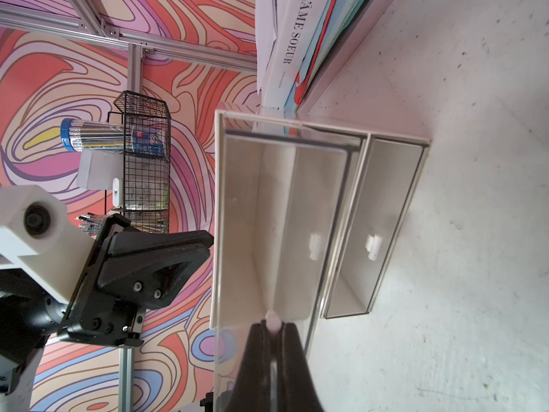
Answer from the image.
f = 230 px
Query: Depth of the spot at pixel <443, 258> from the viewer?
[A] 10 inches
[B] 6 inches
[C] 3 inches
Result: [B] 6 inches
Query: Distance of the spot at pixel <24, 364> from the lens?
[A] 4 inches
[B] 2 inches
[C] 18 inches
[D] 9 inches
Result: [D] 9 inches
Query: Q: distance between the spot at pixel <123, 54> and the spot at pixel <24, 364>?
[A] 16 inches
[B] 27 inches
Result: [B] 27 inches
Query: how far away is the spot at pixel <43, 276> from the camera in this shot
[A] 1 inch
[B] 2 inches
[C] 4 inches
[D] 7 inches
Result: [D] 7 inches
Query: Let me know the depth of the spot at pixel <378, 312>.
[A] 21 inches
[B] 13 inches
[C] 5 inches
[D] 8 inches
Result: [D] 8 inches
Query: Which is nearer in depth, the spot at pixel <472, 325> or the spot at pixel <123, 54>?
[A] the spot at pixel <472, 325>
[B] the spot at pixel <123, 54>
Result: [A] the spot at pixel <472, 325>
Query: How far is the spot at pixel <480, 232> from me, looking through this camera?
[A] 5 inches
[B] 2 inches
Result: [A] 5 inches
